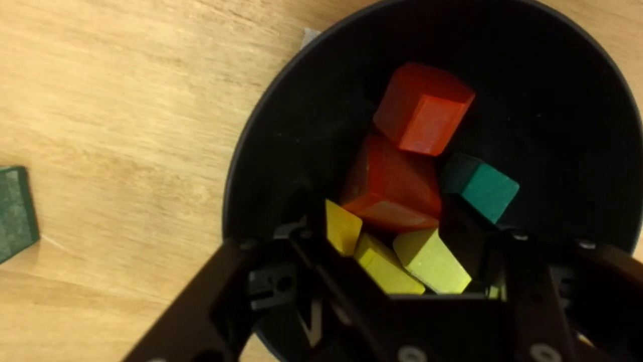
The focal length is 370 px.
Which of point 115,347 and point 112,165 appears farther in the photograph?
point 115,347

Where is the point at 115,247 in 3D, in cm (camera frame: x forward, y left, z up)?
(19.6, 11.0, -3.4)

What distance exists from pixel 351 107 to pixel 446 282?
0.304 ft

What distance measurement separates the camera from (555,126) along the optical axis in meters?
0.17

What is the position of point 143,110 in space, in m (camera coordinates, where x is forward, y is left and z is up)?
(0.181, 0.088, 0.036)

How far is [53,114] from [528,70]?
0.22m

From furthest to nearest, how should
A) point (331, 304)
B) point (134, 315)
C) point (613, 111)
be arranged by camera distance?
point (134, 315) > point (613, 111) > point (331, 304)

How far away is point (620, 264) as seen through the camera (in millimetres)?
108

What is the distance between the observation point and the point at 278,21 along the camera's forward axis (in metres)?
0.18

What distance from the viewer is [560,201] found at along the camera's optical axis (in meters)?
0.17

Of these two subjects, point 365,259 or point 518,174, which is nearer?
point 365,259

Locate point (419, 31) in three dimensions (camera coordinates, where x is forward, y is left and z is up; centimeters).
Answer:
(14.7, -3.8, 6.0)

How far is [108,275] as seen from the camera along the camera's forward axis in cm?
19.9

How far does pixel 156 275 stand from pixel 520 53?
0.21 m

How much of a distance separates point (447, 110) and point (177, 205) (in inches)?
5.57

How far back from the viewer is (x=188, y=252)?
20.1 cm

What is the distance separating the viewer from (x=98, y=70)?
17.5 cm

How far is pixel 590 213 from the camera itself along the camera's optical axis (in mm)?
161

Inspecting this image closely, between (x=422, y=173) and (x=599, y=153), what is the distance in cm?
7.3

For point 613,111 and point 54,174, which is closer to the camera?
point 613,111

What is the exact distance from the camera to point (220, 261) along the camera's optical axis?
0.11 m

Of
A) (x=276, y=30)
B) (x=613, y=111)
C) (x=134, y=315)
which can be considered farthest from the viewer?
(x=134, y=315)

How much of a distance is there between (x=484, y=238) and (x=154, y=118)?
158 mm
